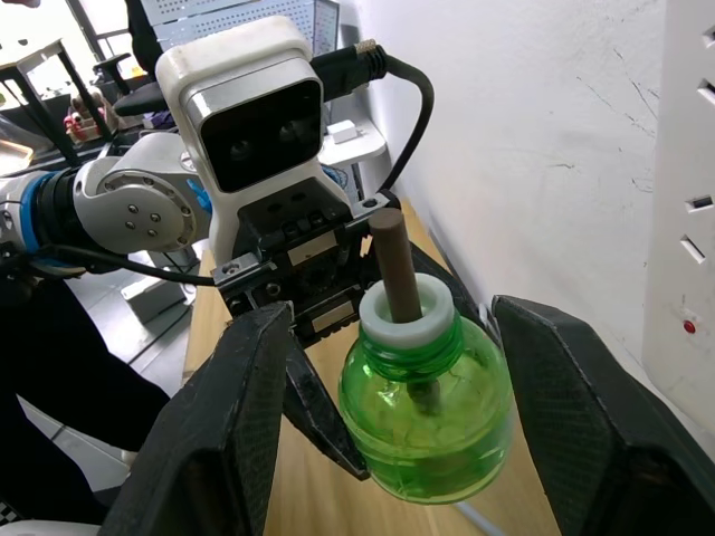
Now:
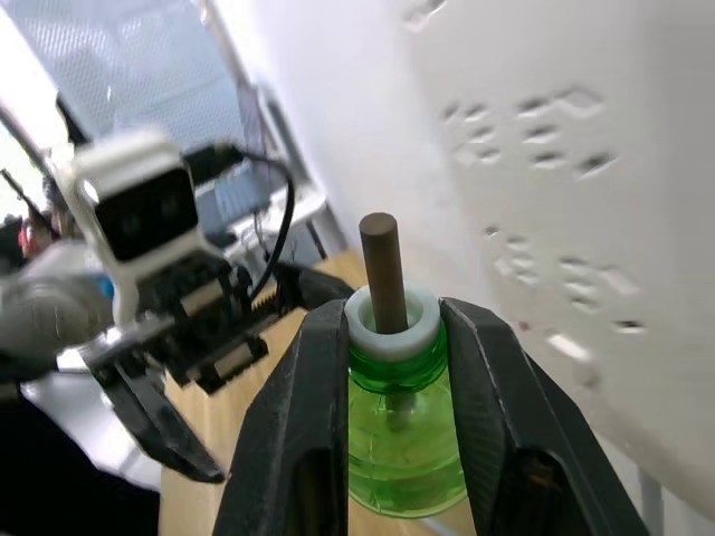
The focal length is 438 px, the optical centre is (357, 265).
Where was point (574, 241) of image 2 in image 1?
out of view
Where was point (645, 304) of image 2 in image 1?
out of view
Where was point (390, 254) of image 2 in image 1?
on the gripper
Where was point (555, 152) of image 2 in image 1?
out of view
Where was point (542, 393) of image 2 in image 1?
on the gripper
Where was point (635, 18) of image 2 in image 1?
out of view
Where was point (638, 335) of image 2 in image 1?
out of view
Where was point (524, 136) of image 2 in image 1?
out of view
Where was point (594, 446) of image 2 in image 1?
on the gripper
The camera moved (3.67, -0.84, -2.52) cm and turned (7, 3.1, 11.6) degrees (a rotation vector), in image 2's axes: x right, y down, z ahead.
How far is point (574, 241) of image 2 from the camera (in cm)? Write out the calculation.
In image 1: out of view, so can't triangulate
Depth by eye ~ 11.0 cm
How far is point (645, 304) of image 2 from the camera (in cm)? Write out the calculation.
In image 1: out of view, so can't triangulate
Depth by eye ~ 10.1 cm
